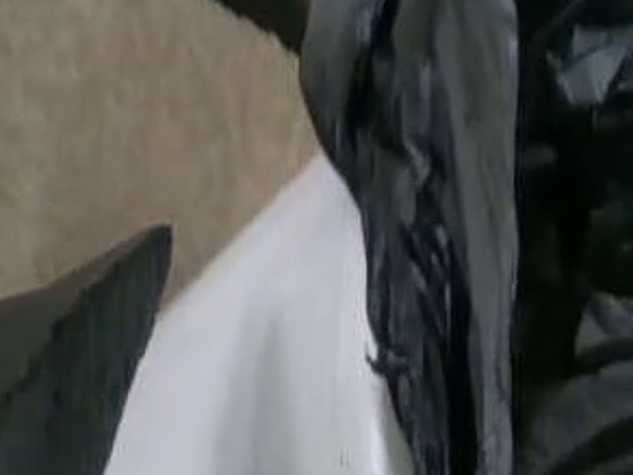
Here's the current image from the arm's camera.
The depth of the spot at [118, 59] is 41.8 cm.
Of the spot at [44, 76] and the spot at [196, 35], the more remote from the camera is the spot at [196, 35].
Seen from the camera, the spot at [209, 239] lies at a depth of 43.2 cm.
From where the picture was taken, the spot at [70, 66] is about 39.6 cm away.
